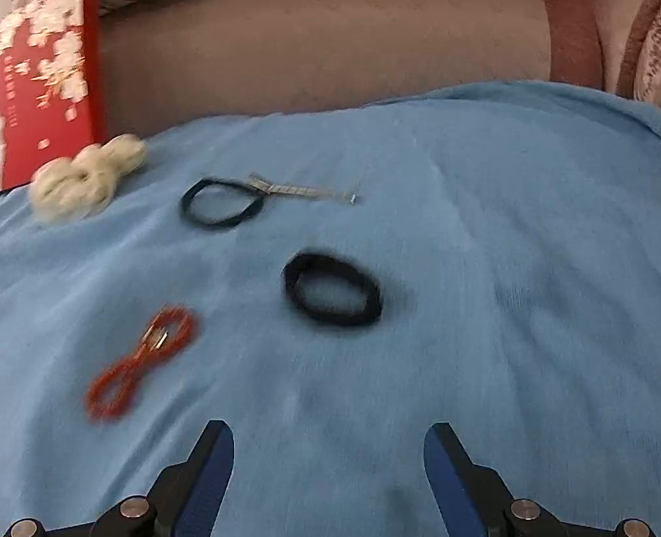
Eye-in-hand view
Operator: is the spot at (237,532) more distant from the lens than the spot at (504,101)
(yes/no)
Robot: No.
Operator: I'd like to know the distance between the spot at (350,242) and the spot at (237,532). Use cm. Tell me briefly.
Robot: ~16.8 centimeters
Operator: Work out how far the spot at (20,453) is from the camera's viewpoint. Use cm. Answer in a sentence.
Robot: Its depth is about 14.7 centimeters.
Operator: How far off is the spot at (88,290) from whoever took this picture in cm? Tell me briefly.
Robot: 22.5 centimeters from the camera.
